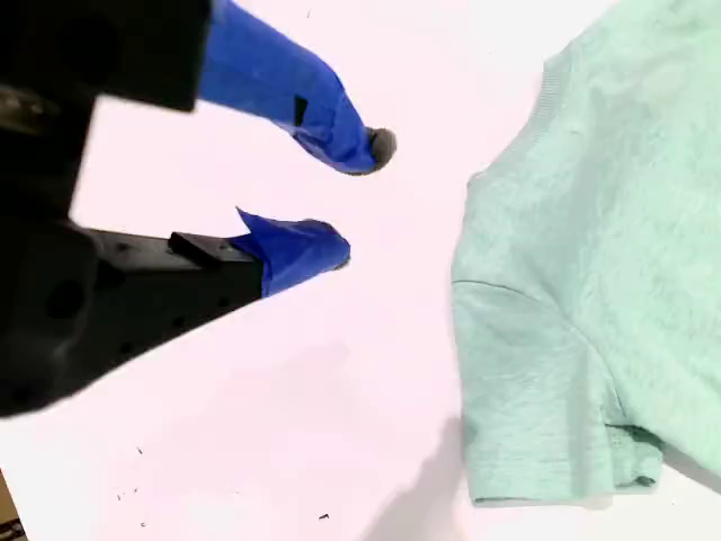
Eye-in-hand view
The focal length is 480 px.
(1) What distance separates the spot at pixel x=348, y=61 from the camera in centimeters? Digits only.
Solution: 28.6
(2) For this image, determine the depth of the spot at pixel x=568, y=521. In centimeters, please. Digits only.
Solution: 14.1
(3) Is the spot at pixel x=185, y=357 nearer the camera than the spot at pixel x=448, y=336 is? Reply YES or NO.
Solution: NO
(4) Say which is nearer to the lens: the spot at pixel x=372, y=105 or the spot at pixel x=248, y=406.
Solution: spot at pixel x=248, y=406
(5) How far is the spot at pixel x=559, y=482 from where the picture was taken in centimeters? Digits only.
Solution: 14.6
